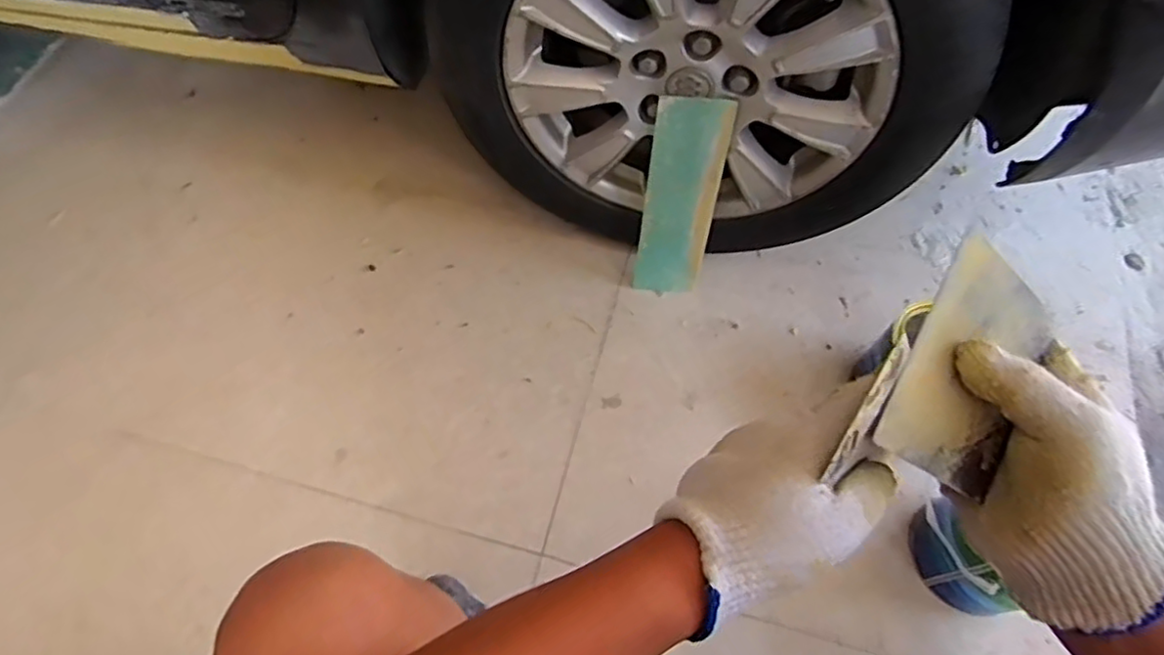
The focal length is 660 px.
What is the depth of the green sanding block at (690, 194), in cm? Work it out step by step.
Opposite edges: (699, 96), (667, 292)
Actual size ≈ 28.2 cm
Size in the image = √((699 - 667)² + (292 - 96)²) = 199 px
Distance from the camera = focal length × actual size / size in the image = 660 × 28.2 / 199 = 93.5 cm
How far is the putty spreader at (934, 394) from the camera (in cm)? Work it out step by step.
Opposite edges: (1013, 269), (922, 470)
Actual size ≈ 12.2 cm
Size in the image = √((1013 - 922)² + (470 - 269)²) = 221 px
Distance from the camera = focal length × actual size / size in the image = 660 × 12.2 / 221 = 36.4 cm
